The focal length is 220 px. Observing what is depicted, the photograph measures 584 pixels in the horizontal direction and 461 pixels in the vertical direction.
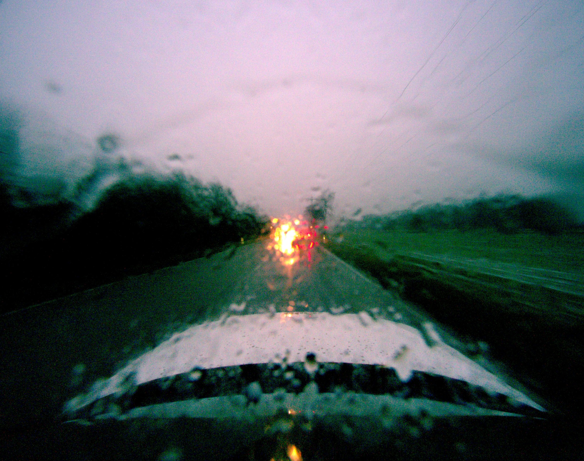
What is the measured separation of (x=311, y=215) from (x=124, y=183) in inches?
1807

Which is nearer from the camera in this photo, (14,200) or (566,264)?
(14,200)

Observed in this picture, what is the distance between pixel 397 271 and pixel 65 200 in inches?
559

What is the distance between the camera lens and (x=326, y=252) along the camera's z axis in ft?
80.3

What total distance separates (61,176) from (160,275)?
8979 millimetres

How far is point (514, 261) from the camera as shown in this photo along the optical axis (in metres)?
17.3

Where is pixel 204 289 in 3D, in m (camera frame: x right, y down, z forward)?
(-2.45, 1.59, 5.82)

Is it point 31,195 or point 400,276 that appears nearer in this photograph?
point 400,276

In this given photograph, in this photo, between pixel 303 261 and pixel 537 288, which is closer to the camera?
pixel 537 288

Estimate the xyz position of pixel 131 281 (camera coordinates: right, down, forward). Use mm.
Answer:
(-5246, 1631, 6959)

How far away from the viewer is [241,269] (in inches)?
343

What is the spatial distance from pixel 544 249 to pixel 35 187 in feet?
143

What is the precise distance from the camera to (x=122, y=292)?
5.61 m

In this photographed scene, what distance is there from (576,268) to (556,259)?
15.9 ft

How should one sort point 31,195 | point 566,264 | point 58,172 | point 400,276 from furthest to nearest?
point 566,264 > point 58,172 > point 31,195 > point 400,276

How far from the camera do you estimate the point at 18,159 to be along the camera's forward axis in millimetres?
8981

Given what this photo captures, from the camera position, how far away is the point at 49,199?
9.42m

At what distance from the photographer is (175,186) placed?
18.9 m

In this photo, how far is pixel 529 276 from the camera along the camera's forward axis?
12562 mm

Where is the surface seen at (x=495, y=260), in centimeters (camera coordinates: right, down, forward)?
(1686, 261, 1848)

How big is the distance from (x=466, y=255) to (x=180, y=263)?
2547cm

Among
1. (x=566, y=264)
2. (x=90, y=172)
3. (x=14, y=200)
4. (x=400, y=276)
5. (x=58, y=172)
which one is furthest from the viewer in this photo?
(x=566, y=264)

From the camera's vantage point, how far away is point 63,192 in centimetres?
986
